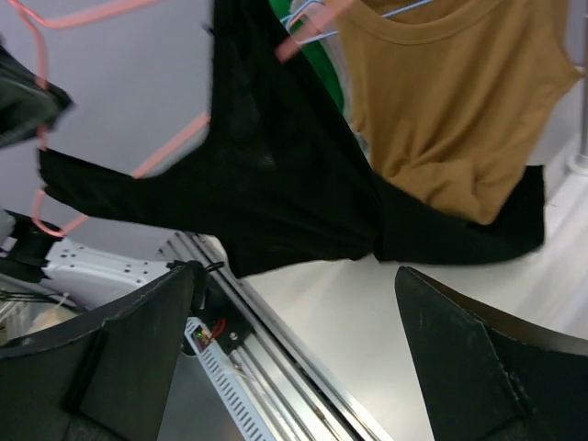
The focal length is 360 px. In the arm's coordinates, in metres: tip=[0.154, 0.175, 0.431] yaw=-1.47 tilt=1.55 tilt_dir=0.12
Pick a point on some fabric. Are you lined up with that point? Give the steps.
Fabric: at (278, 183)
Spot straight below the gripper: (452, 428)
Error right in the image ≈ -0.050 m
Error up in the image ≈ 0.135 m
Image right, in the arm's axes = (cos(yaw), sin(yaw)) = (cos(-1.47), sin(-1.47)) = (0.101, -0.995)
Image up, in the arm's axes = (-sin(yaw), cos(yaw)) = (0.995, 0.101)
Move = error right * image right + error up * image up = -0.050 * (0.101, -0.995) + 0.135 * (0.995, 0.101) = (0.129, 0.063) m
New position = tip + move = (0.154, 0.175) + (0.129, 0.063) = (0.283, 0.238) m
Length of the move = sqrt(0.129^2 + 0.063^2) = 0.144 m
Lined up (within 0.02 m)? 0.144 >= 0.02, so no
